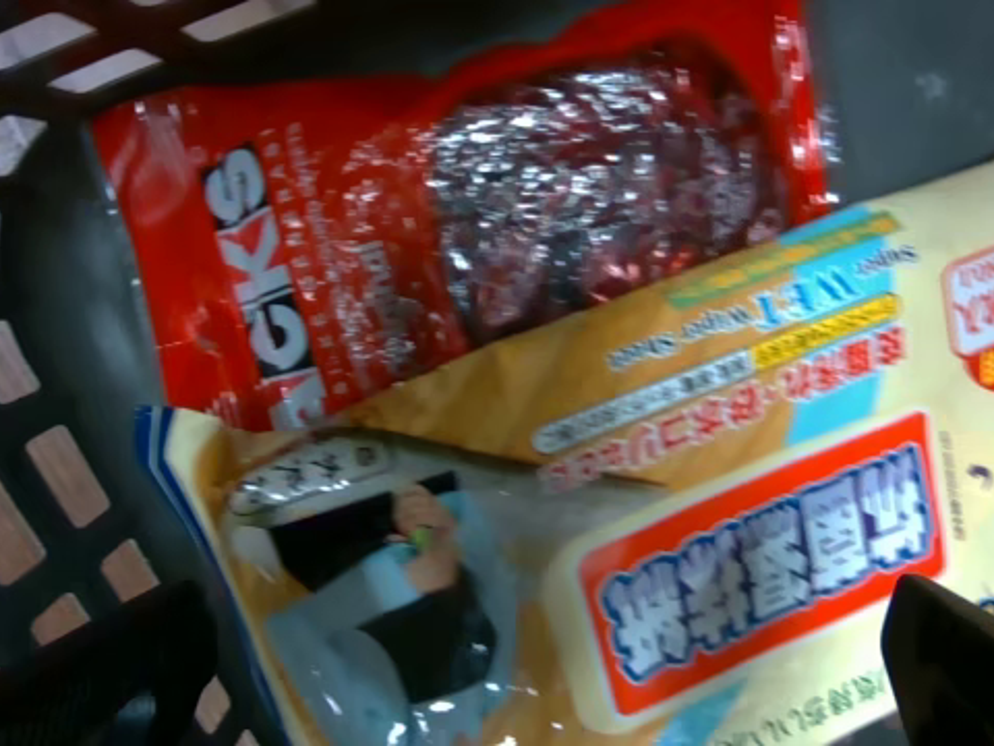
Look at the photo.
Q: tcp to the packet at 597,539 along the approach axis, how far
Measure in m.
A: 0.031 meters.
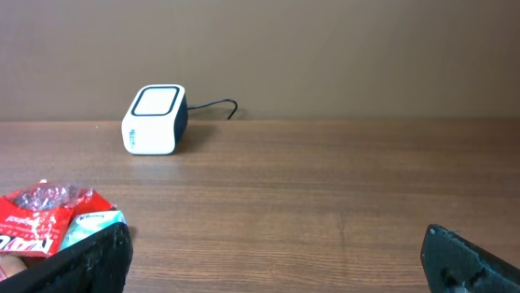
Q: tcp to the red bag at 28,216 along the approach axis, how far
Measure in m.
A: 0.162 meters.
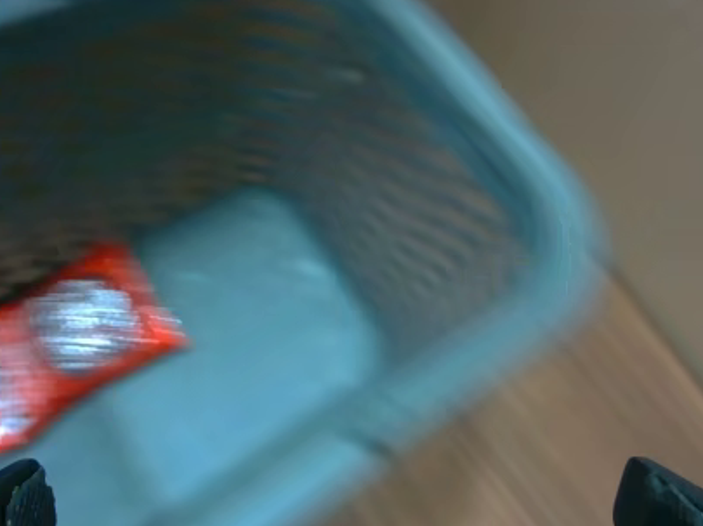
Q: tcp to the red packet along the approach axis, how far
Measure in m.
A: 0.290 meters.
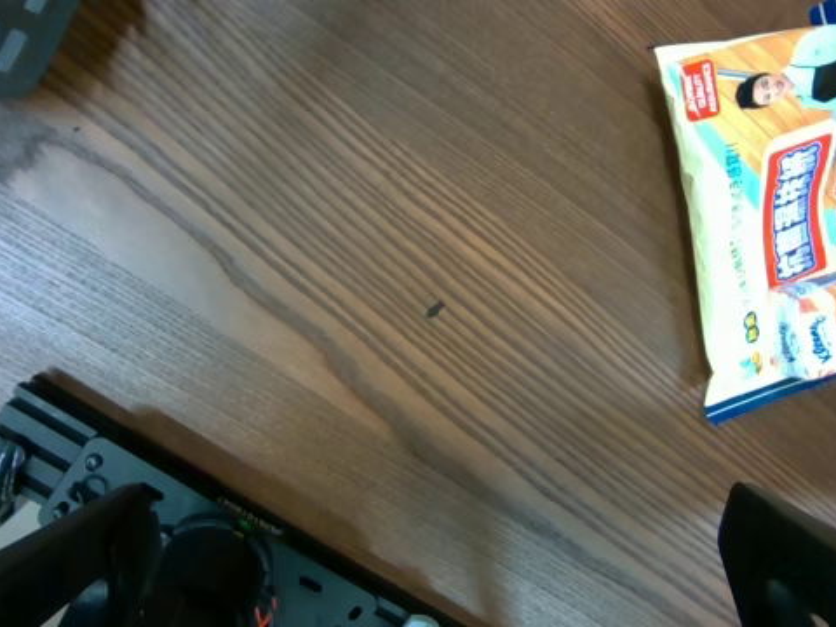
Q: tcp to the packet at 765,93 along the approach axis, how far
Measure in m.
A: 0.237 meters.
